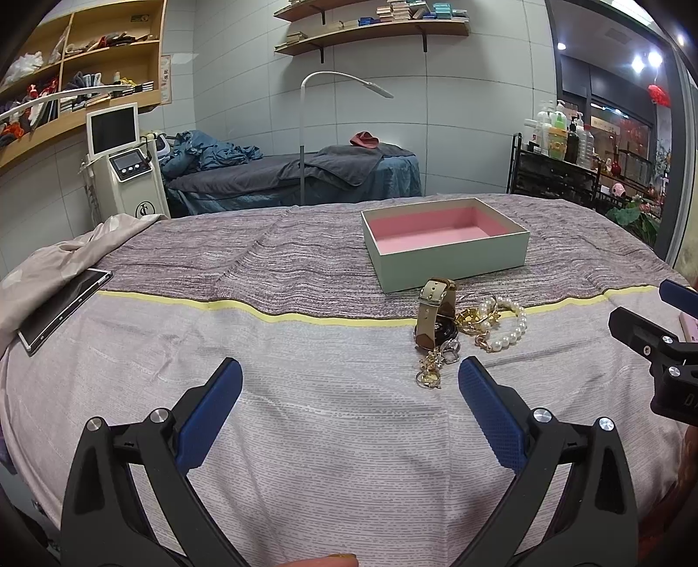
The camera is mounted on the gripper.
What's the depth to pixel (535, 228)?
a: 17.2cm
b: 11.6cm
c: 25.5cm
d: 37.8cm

d

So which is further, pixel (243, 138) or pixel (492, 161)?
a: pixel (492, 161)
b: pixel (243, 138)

b

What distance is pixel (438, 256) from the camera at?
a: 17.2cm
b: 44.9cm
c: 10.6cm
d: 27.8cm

d

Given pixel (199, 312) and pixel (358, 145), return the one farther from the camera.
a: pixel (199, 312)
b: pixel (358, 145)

b

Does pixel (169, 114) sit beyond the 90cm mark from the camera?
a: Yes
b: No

a

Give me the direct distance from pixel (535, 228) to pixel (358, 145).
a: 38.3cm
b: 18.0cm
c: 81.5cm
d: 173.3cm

c

